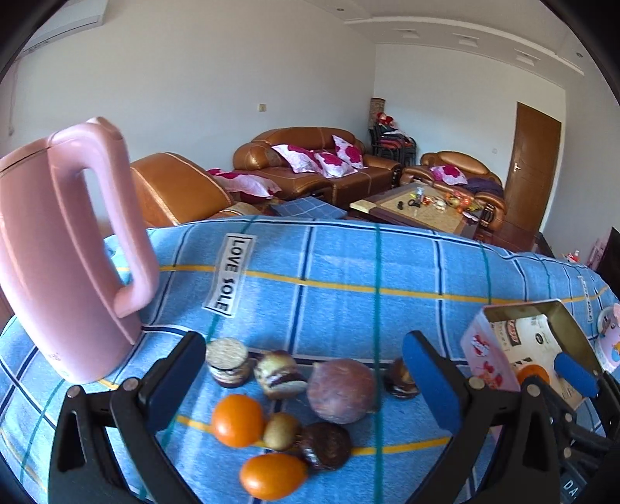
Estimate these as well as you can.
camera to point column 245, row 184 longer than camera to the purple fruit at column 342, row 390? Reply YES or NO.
YES
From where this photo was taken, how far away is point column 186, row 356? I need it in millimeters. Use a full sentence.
Along the camera's viewing axis, point column 186, row 356 is 83 mm out.
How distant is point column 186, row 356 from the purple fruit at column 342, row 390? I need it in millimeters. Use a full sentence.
A string stretched from the purple fruit at column 342, row 390 to point column 186, row 356 would measure 104 mm.
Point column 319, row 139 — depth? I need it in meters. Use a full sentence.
Point column 319, row 139 appears at a camera distance of 2.553 m.
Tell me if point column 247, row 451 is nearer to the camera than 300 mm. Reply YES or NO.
YES
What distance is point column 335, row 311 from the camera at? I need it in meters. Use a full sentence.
In this image, the depth of point column 335, row 311 is roughly 0.237 m.
